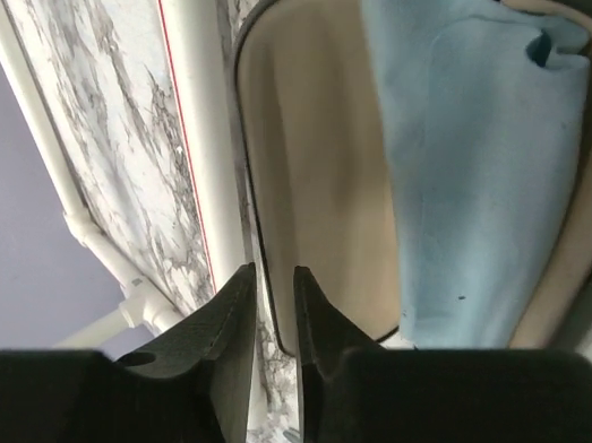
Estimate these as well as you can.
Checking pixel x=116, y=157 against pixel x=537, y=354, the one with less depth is pixel x=537, y=354.
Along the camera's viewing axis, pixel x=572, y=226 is 12.5cm out.
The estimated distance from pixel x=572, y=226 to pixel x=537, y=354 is 10.9cm.
